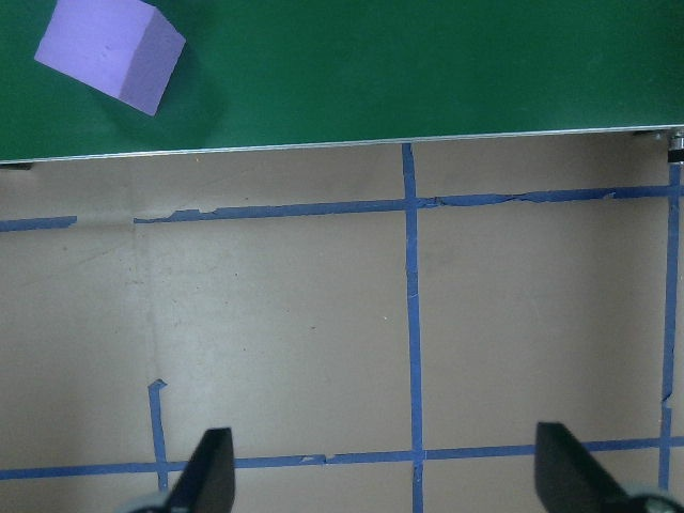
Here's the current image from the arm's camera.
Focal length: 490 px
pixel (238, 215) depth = 17.6 inches.
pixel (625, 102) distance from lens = 14.3 inches.
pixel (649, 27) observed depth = 14.2 inches.
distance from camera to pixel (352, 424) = 18.6 inches.
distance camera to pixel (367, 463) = 18.8 inches.
